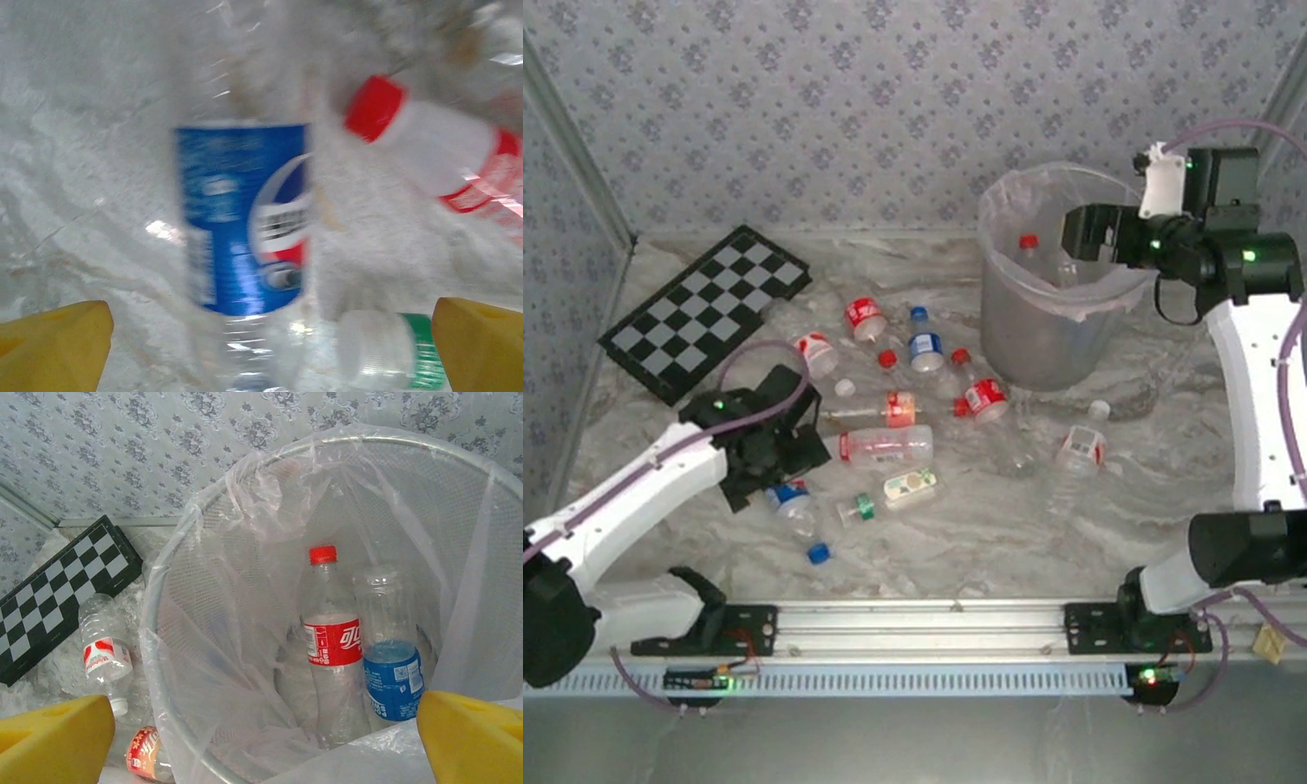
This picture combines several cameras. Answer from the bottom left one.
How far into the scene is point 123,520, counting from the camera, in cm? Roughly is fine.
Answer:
Roughly 76 cm.
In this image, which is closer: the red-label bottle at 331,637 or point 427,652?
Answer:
The red-label bottle at 331,637.
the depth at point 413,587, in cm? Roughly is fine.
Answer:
Roughly 34 cm.
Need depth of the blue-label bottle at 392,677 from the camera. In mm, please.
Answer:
Roughly 332 mm.
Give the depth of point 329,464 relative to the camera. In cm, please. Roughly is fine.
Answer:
Roughly 26 cm.
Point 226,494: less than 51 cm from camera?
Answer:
Yes.
